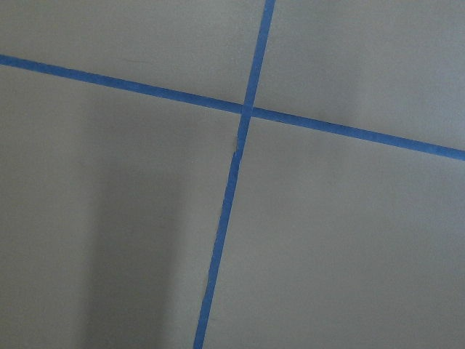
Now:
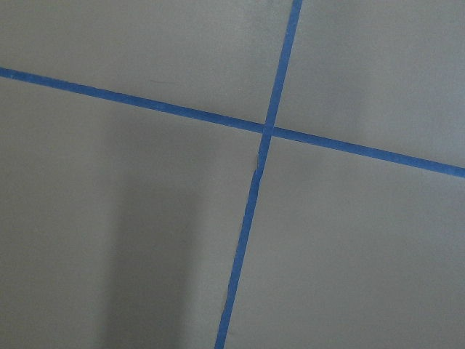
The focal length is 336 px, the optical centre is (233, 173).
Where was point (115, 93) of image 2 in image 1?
[87, 73]
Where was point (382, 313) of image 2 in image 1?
[365, 295]
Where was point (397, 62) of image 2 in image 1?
[379, 38]
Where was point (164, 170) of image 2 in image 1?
[140, 153]
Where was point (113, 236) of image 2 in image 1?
[89, 223]
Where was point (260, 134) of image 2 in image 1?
[239, 115]
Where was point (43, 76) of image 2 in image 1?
[10, 56]
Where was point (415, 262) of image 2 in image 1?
[398, 243]
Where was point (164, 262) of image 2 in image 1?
[142, 248]
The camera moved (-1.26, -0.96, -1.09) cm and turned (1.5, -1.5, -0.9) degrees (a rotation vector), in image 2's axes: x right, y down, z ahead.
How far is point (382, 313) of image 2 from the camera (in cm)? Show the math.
Match in image 1: (365, 295)
Lens distortion: small
Corrected for the turn = (365, 295) rotated by (-1.5, 1.5, 0.9) degrees = (375, 309)
Parallax in x = 375 − 382 = -7 px, too small to triangulate
Depth by eye ≈ 36.5 cm
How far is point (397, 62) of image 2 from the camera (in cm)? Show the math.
Match in image 1: (379, 38)
Lens distortion: small
Corrected for the turn = (379, 38) rotated by (-1.5, 1.5, 0.9) degrees = (390, 49)
Parallax in y = 49 − 62 = -13 px
Pixels from centre = 49 − 173 = -124 px
Depth = (focal length × move down − pixels from centre × move ahead) / parallax = (336 × (-0.96) − (-124) × (-1.09)) / (-13) = (-322.56 − 135.16) / (-13) = -457.72 / (-13) = 35.2 cm
